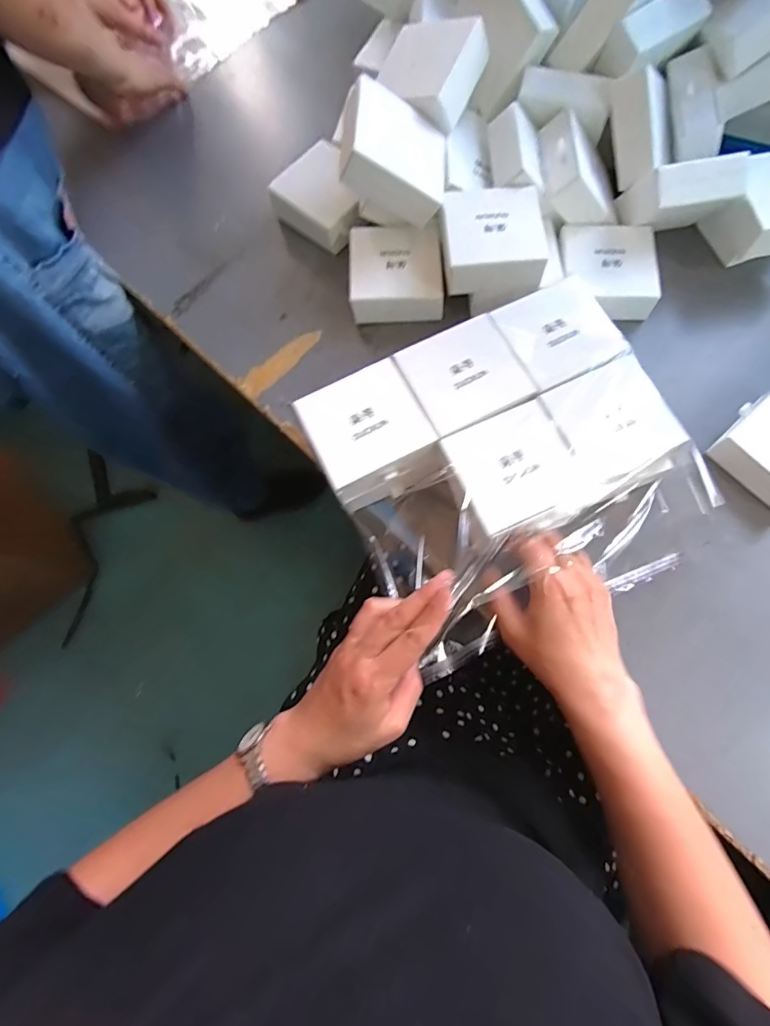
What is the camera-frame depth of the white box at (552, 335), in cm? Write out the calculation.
Edges: (516, 357), (601, 307)
True size across the line of sight ≈ 9.0 cm
Size in the image = sqrt((601 - 516)^2 + (357 - 307)^2) = 99 px
Focal length ≈ 470 px
Distance from the camera = focal length * true size / size in the image = 470 * 9.0 / 99 = 42.7 cm
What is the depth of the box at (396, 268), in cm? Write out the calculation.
Edges: (396, 226), (396, 323)
True size across the line of sight ≈ 10.2 cm
Size in the image = 323 - 226 = 97 px
Distance from the camera = focal length * true size / size in the image = 470 * 10.2 / 97 = 49.4 cm
